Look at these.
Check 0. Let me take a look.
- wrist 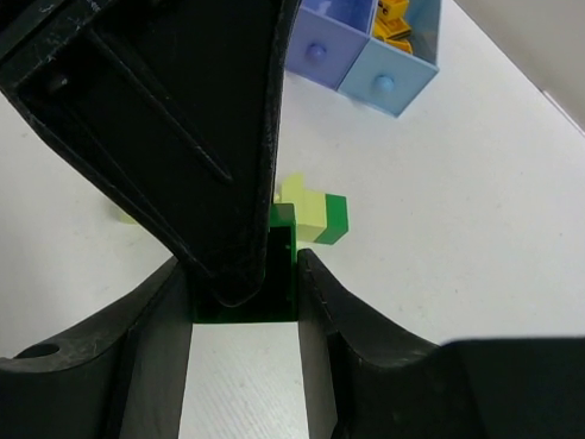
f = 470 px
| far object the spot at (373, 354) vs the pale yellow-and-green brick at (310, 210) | The pale yellow-and-green brick at (310, 210). |
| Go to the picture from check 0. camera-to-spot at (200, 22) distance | 10.1 cm. |
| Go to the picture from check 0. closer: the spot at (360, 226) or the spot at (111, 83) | The spot at (111, 83). |
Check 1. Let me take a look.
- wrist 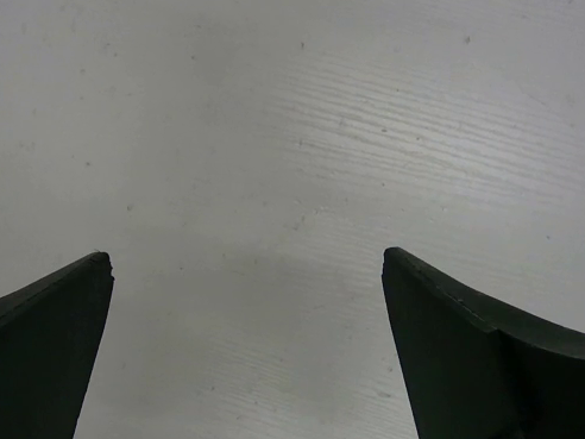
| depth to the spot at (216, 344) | 25.9 cm. |
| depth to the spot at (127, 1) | 25.4 cm. |
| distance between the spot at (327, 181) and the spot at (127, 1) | 15.1 cm. |
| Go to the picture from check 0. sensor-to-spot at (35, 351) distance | 7.4 cm. |
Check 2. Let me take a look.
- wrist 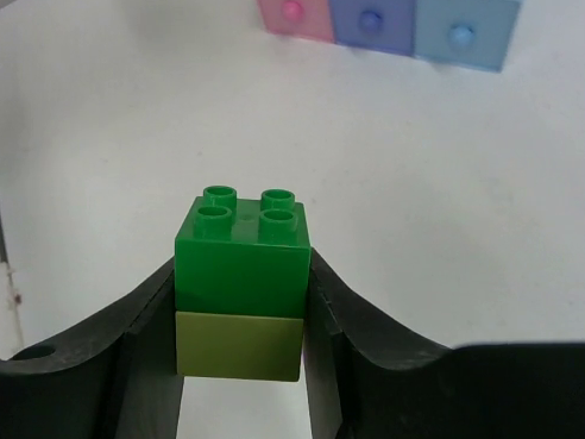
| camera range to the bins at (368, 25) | 39.3 cm. |
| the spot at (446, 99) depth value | 39.2 cm. |
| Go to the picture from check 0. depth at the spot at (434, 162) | 49.6 cm. |
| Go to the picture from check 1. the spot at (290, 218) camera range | 25.5 cm. |
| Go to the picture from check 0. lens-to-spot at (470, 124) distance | 54.4 cm. |
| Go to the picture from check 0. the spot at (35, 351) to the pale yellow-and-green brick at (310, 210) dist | 31.1 cm. |
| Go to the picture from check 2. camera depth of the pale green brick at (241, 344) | 11.8 cm. |
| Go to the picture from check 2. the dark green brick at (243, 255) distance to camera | 11.0 cm. |
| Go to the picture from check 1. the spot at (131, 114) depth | 25.6 cm. |
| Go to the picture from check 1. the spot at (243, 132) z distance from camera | 25.5 cm. |
